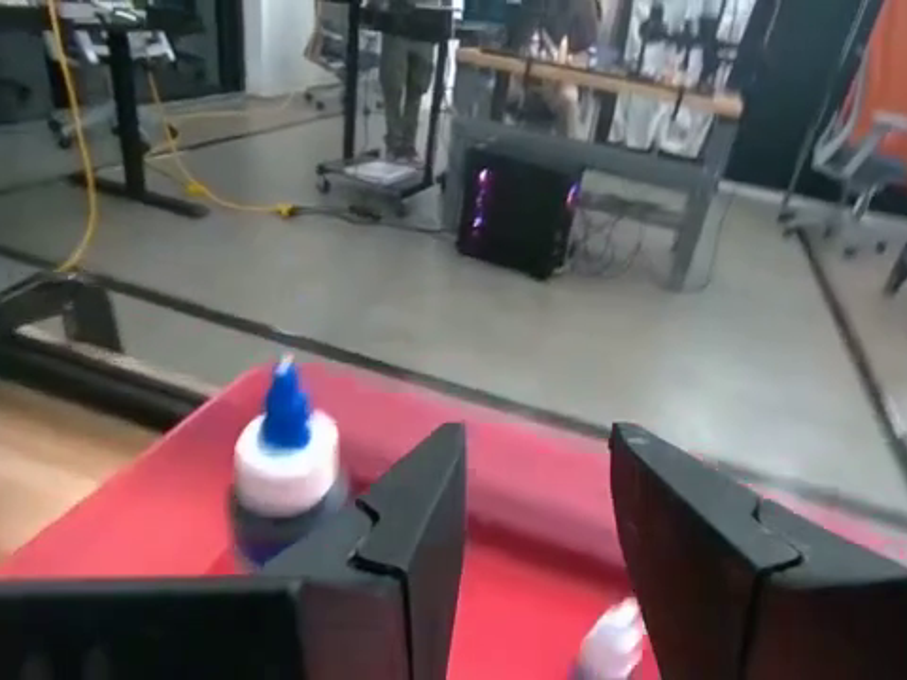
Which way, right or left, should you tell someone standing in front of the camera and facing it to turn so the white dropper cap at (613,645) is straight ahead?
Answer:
Left
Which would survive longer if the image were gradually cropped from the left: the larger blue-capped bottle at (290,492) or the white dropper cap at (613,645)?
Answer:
The white dropper cap
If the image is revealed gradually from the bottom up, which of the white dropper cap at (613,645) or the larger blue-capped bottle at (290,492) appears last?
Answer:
The larger blue-capped bottle
